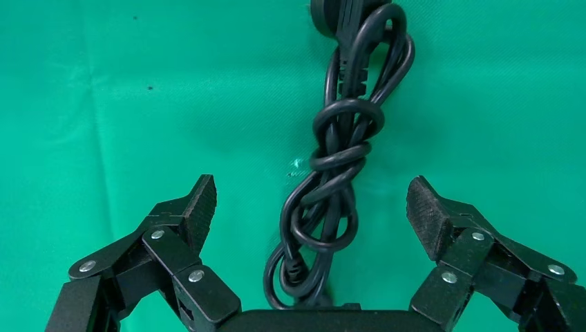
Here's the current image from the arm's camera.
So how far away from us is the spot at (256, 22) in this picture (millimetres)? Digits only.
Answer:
193
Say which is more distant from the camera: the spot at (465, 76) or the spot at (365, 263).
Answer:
spot at (365, 263)
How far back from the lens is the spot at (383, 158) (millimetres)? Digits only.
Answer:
201
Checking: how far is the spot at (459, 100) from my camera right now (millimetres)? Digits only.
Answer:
188
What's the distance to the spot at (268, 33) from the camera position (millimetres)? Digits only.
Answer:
195
